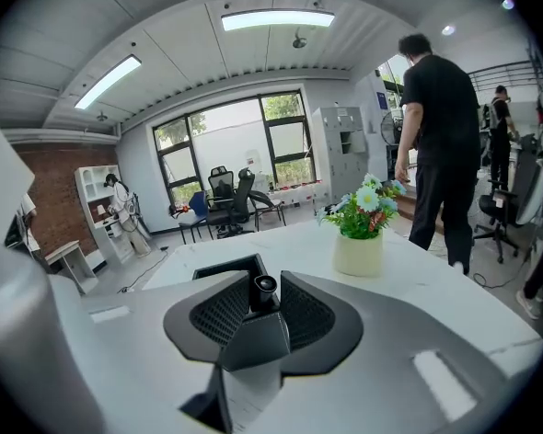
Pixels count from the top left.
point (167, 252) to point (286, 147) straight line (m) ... 3.16
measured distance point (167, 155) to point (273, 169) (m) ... 2.54
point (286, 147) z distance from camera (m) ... 2.82
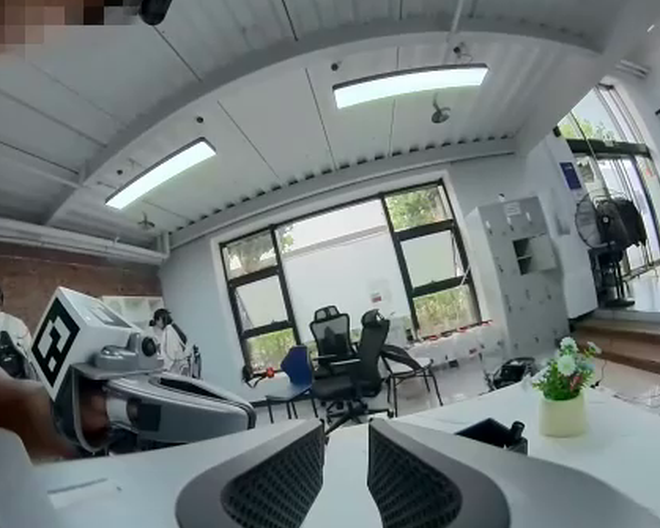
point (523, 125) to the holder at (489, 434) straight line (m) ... 4.01
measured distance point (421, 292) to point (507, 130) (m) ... 2.65
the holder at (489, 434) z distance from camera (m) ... 0.27
